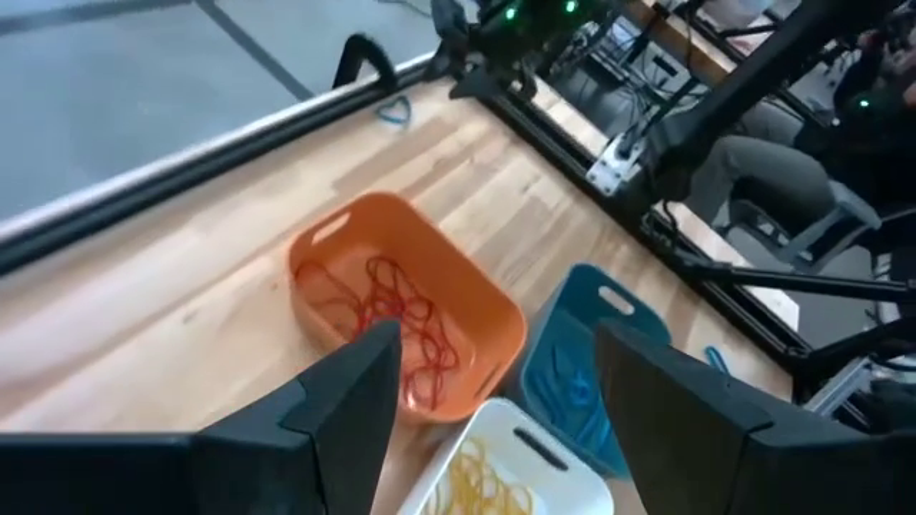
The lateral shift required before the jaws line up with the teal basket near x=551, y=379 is 89 mm to the right.
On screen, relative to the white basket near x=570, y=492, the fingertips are higher.
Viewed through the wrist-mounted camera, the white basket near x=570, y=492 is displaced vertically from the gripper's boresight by 272 mm down.
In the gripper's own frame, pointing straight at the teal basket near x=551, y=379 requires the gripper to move down.
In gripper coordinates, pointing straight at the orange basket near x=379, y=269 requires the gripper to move down.
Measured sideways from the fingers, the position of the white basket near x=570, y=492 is 85 mm to the right.
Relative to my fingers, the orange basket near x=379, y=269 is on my left.
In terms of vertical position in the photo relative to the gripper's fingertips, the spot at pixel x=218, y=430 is further down.
